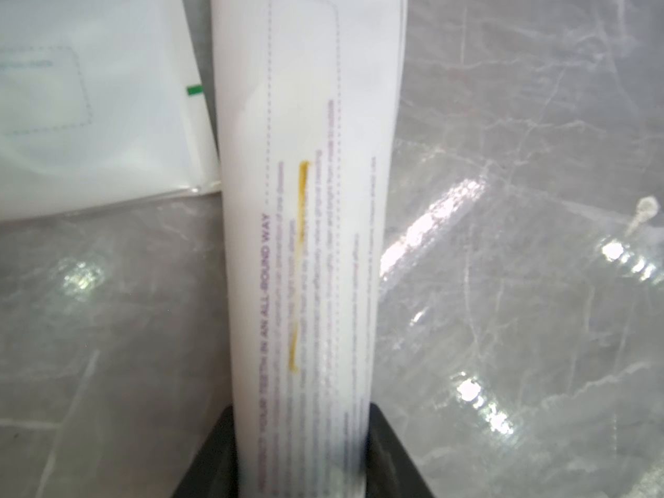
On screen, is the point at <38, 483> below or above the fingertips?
The point at <38, 483> appears below the fingertips in the photo.
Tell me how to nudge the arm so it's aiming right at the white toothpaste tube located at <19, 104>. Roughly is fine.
Needs 2 in left and 3 in up to point at the white toothpaste tube located at <19, 104>.
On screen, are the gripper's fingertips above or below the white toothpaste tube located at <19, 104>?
In the photo, the gripper's fingertips are below the white toothpaste tube located at <19, 104>.
